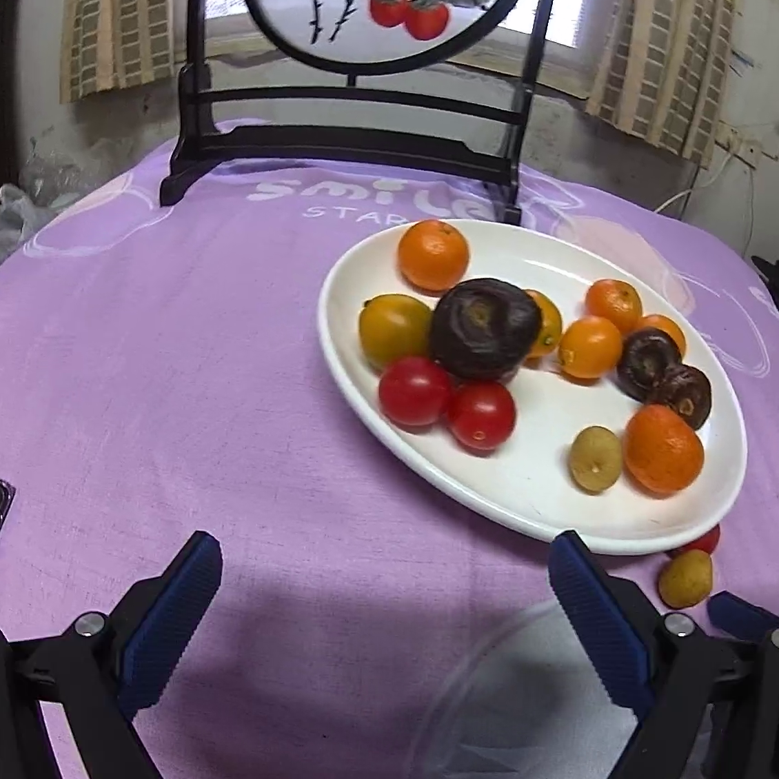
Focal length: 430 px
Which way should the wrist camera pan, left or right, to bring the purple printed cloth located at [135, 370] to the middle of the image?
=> left
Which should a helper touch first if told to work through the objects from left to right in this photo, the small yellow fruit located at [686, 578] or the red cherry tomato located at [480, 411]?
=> the red cherry tomato
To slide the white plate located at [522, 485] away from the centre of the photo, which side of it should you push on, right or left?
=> left
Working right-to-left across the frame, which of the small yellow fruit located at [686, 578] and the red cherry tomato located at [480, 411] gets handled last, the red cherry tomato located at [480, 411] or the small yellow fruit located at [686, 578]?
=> the red cherry tomato
